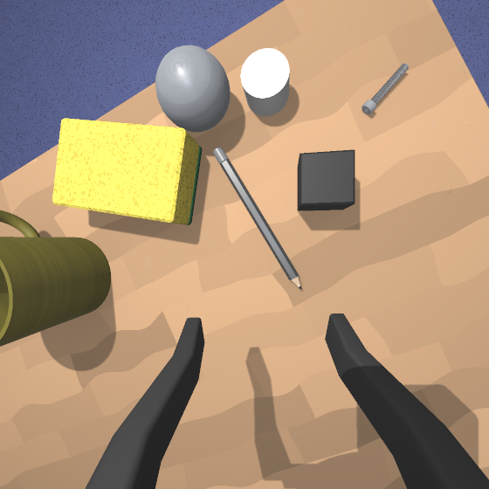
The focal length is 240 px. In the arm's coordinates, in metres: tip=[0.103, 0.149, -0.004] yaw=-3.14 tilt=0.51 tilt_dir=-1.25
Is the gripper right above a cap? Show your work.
Cap: at (265, 81)
Where the gripper would land: (272, 297)
Gap right in the image: about 0.000 m
Gap up in the image: about 0.169 m
Image right, in the arm's axes = (cos(yaw), sin(yaw)) = (cos(-3.14), sin(-3.14)) = (-1.000, -0.002)
Image up, in the arm's axes = (-sin(yaw), cos(yaw)) = (0.002, -1.000)
Move = gap right * image right + gap up * image up = 0.000 * (-1.000, -0.002) + 0.169 * (0.002, -1.000) = (0.000, -0.169) m
New position = tip + move = (0.103, 0.149) + (0.000, -0.169) = (0.103, -0.020) m
Length of the move = sqrt(0.000^2 + (-0.169)^2) = 0.169 m
Lined up (within 0.02 m)? 0.169 >= 0.02, so no
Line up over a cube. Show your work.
Cube: at (326, 180)
Where the gripper would land: (272, 297)
Gap right in the image: about 0.041 m
Gap up in the image: about 0.091 m
Image right, in the arm's axes = (cos(yaw), sin(yaw)) = (cos(-3.14), sin(-3.14)) = (-1.000, -0.002)
Image up, in the arm's axes = (-sin(yaw), cos(yaw)) = (0.002, -1.000)
Move = gap right * image right + gap up * image up = 0.041 * (-1.000, -0.002) + 0.091 * (0.002, -1.000) = (-0.041, -0.091) m
New position = tip + move = (0.103, 0.149) + (-0.041, -0.091) = (0.062, 0.058) m
Length of the move = sqrt((-0.041)^2 + (-0.091)^2) = 0.100 m
Already lined up (within 0.02 m)? 0.100 >= 0.02, so no
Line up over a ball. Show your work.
Ball: at (192, 88)
Where the gripper would land: (272, 297)
Gap right in the image: about -0.048 m
Gap up in the image: about 0.155 m
Image right, in the arm's axes = (cos(yaw), sin(yaw)) = (cos(-3.14), sin(-3.14)) = (-1.000, -0.002)
Image up, in the arm's axes = (-sin(yaw), cos(yaw)) = (0.002, -1.000)
Move = gap right * image right + gap up * image up = -0.048 * (-1.000, -0.002) + 0.155 * (0.002, -1.000) = (0.048, -0.155) m
New position = tip + move = (0.103, 0.149) + (0.048, -0.155) = (0.151, -0.006) m
Length of the move = sqrt(0.048^2 + (-0.155)^2) = 0.162 m
Already lined up (within 0.02 m)? 0.162 >= 0.02, so no
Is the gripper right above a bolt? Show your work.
Bolt: at (387, 86)
Where the gripper would land: (272, 297)
Gap right in the image: about 0.092 m
Gap up in the image: about 0.166 m
Image right, in the arm's axes = (cos(yaw), sin(yaw)) = (cos(-3.14), sin(-3.14)) = (-1.000, -0.002)
Image up, in the arm's axes = (-sin(yaw), cos(yaw)) = (0.002, -1.000)
Move = gap right * image right + gap up * image up = 0.092 * (-1.000, -0.002) + 0.166 * (0.002, -1.000) = (-0.092, -0.166) m
New position = tip + move = (0.103, 0.149) + (-0.092, -0.166) = (0.011, -0.017) m
Length of the move = sqrt((-0.092)^2 + (-0.166)^2) = 0.190 m
Lined up (within 0.02 m)? 0.190 >= 0.02, so no
